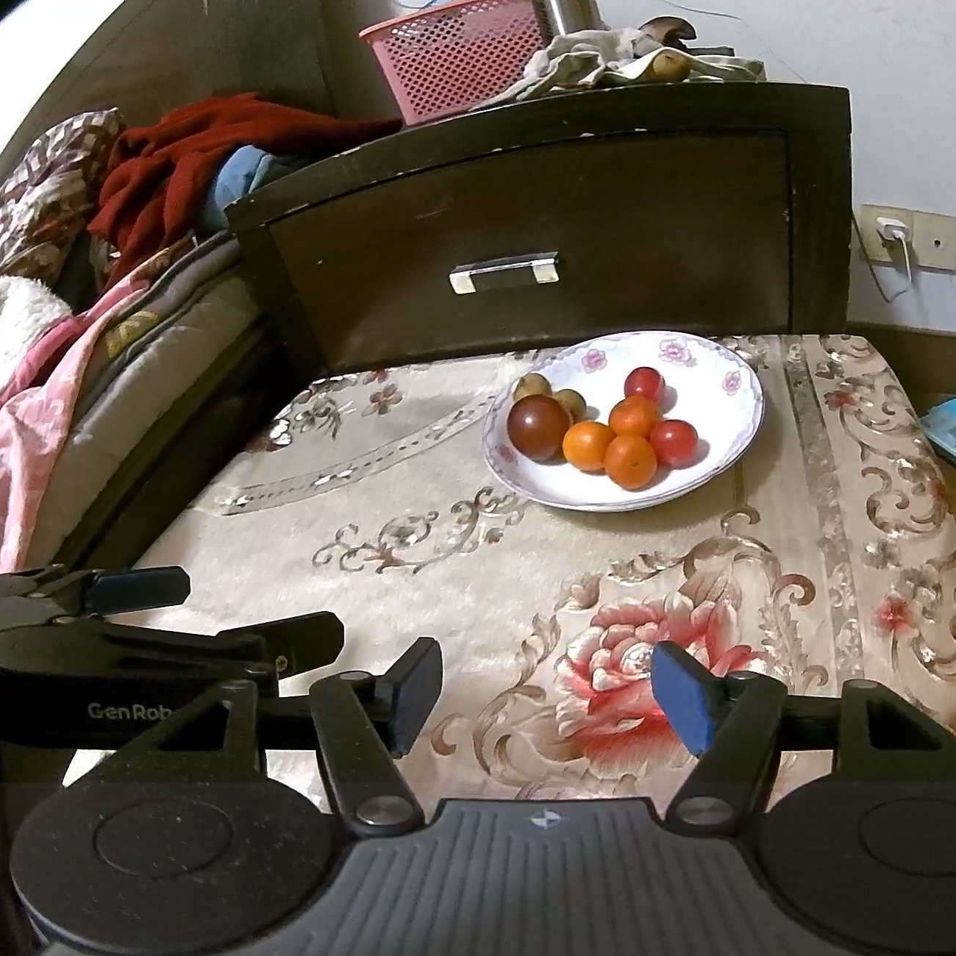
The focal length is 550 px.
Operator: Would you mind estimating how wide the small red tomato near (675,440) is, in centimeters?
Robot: 2.9 cm
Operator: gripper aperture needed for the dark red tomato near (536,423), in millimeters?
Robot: 38 mm
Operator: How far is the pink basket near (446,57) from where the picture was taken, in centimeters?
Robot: 43.6 cm
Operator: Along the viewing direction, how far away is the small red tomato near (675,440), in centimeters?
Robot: 31.1 cm
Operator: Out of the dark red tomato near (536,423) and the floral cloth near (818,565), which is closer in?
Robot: The floral cloth
